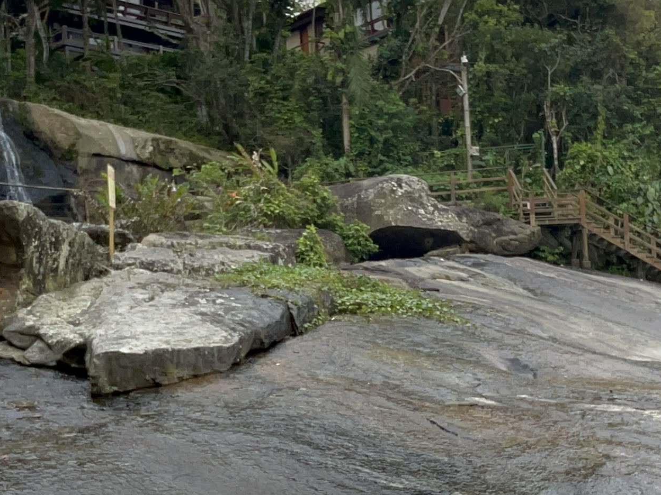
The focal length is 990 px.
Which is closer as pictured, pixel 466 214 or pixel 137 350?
pixel 137 350

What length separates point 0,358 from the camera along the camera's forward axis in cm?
869

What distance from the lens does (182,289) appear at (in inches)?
371

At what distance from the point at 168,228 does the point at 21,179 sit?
13916 millimetres

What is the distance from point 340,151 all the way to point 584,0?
1106 cm

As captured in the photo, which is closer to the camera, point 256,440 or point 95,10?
point 256,440

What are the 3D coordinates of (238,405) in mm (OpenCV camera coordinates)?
(-660, 1148, 7049)

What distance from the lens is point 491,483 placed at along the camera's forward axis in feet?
19.7

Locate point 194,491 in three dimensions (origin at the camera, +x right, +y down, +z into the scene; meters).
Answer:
(-0.74, 1.35, 5.34)

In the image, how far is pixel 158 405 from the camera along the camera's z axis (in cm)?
718

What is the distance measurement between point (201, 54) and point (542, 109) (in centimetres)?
1151

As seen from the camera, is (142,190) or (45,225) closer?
(45,225)

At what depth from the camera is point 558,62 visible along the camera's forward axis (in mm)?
32855

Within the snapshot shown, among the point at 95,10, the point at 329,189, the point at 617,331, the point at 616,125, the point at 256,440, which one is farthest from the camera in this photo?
the point at 95,10

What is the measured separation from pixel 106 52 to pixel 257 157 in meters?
18.5

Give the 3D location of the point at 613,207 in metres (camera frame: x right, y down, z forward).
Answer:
(7.80, -1.07, 27.25)

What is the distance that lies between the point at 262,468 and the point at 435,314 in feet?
19.5

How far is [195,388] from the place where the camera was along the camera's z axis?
7.56 m

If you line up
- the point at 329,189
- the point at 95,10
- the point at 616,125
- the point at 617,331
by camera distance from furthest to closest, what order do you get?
the point at 95,10 > the point at 616,125 > the point at 329,189 > the point at 617,331

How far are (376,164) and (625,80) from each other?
9130mm

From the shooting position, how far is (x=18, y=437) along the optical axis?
6396 mm

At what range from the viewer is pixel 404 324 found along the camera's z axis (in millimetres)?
10619

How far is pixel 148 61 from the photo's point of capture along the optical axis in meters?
35.5
